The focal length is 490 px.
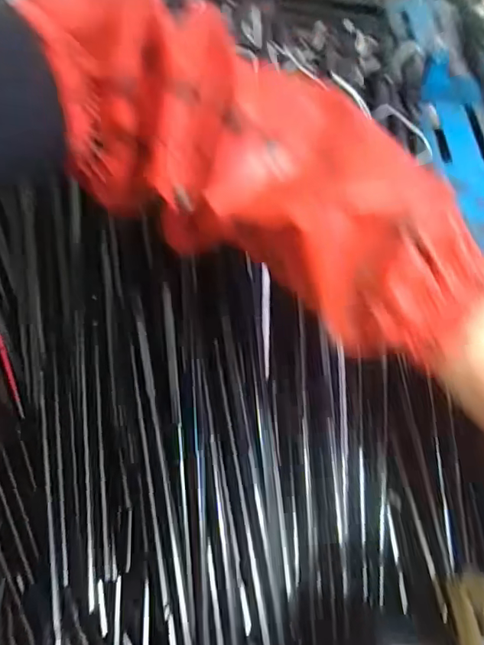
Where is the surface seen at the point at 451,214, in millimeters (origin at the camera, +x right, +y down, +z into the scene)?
(100, -54, 229)

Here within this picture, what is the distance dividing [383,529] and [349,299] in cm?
19.3

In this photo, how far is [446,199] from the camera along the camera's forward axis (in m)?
0.227

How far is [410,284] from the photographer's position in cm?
22.8

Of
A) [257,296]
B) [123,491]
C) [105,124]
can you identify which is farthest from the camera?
[123,491]

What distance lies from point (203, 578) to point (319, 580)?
77 mm

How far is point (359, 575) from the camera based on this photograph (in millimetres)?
351

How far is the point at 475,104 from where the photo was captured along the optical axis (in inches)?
19.44

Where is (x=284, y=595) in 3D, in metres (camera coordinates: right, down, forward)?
(0.028, 0.174, 0.356)

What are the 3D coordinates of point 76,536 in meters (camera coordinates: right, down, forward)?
(-0.117, 0.145, 0.376)

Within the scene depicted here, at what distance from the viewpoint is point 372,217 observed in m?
0.216

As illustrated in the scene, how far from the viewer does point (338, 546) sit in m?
0.359

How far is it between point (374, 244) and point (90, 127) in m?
0.144

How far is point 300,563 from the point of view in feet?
1.185

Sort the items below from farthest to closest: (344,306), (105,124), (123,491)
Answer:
(123,491), (344,306), (105,124)

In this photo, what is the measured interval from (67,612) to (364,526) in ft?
0.668

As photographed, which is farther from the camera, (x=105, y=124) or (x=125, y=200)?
(x=125, y=200)

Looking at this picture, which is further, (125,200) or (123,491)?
(123,491)

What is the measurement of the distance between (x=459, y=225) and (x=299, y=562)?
0.827 ft

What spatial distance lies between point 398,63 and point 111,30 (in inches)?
16.50

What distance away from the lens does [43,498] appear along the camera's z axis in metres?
0.383

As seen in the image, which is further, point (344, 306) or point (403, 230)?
point (344, 306)

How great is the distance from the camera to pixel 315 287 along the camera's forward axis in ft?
0.794
